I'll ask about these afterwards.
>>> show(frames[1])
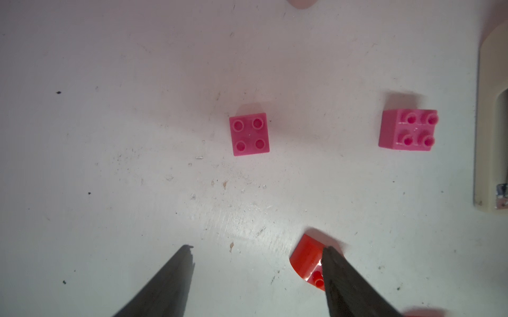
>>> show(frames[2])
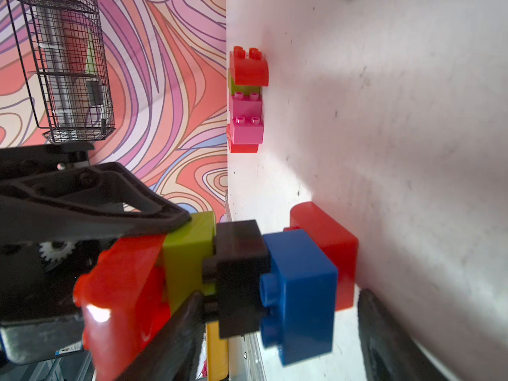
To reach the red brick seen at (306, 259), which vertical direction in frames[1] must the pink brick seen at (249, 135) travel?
down
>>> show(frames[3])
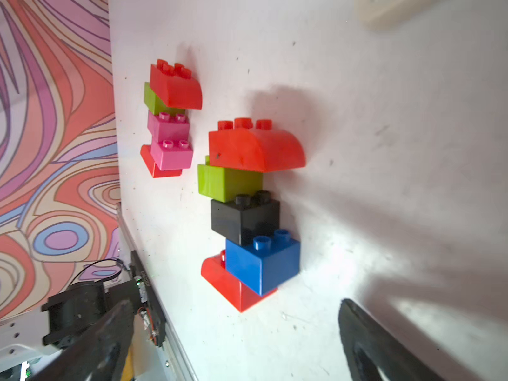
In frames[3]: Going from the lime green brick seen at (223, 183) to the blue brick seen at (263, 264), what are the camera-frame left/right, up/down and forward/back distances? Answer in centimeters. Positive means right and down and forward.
(2.2, 4.0, -1.7)
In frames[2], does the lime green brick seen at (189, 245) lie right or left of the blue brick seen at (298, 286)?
left
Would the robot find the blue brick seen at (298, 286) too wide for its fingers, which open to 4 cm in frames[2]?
nope
